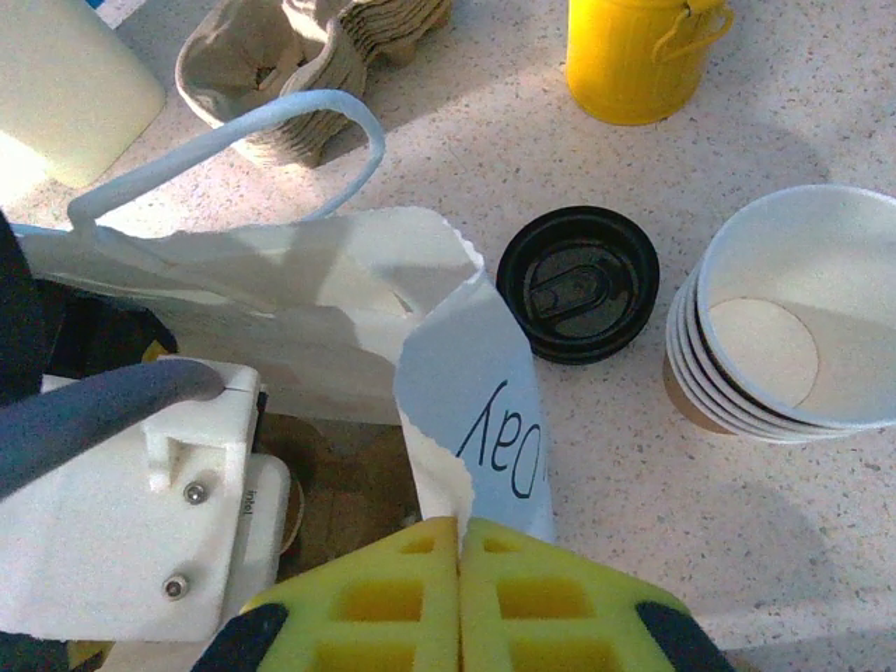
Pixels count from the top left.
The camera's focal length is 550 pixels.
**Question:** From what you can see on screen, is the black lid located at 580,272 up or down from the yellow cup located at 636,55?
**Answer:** Down.

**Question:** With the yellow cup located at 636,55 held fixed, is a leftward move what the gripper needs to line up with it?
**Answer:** No.

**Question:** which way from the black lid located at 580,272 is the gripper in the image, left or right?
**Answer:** Left.

